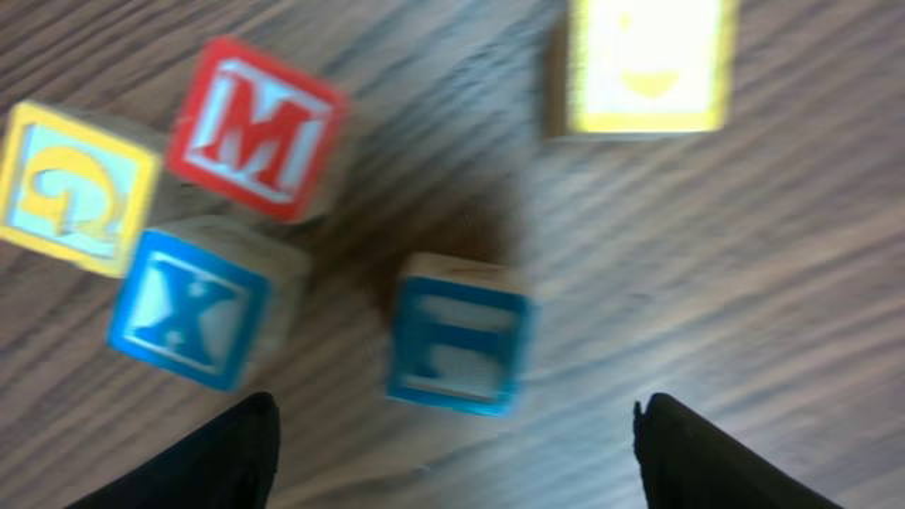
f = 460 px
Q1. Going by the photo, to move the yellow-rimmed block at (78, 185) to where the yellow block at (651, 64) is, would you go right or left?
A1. Right.

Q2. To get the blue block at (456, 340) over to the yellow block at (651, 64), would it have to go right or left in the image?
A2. Right.

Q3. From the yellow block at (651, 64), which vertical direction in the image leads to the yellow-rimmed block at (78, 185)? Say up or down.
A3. Down.

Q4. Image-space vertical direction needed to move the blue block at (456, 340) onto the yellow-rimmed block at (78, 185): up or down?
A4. Up.

